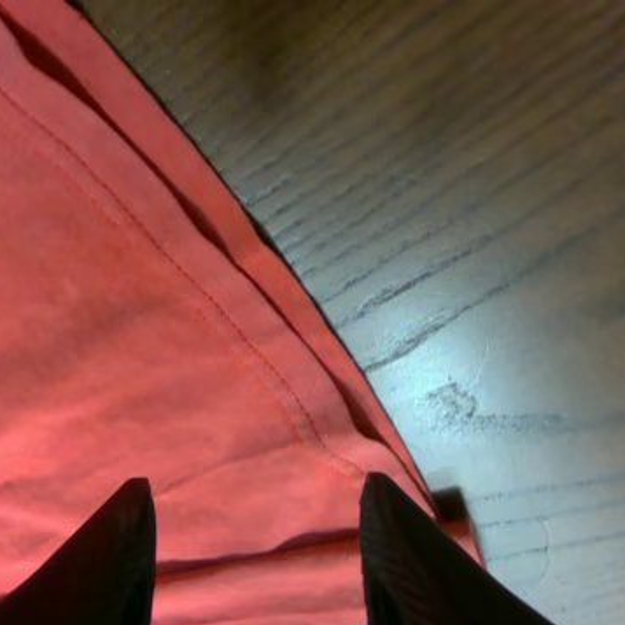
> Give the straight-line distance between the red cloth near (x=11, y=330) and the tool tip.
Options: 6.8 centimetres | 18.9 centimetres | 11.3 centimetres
11.3 centimetres
